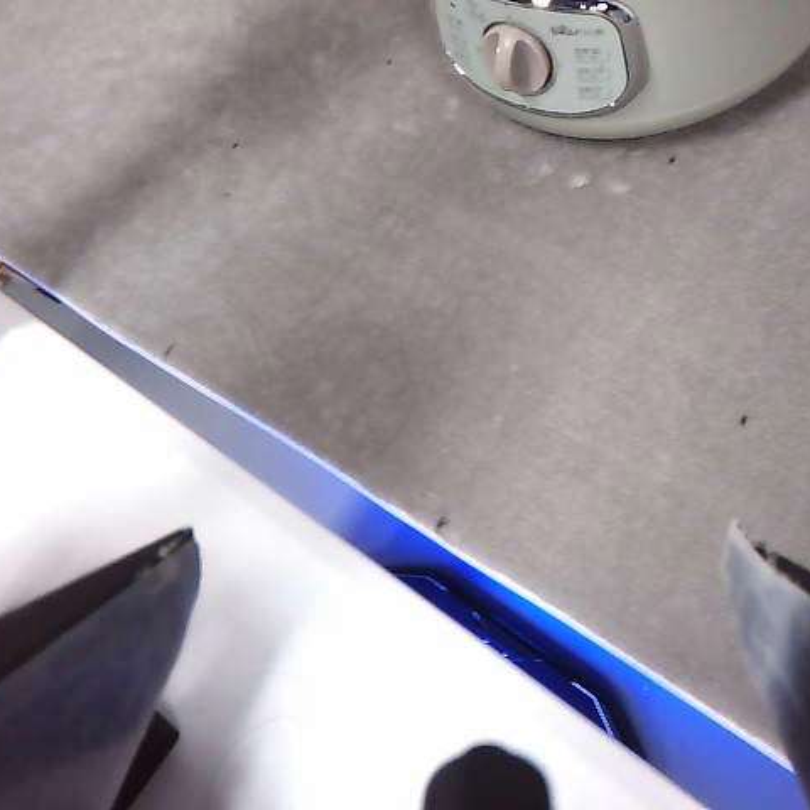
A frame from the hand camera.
To center on the pot at column 631, row 70, the arm must translate right.
The approach depth from the fingertips to the pot at column 631, row 70 is about 293 millimeters.
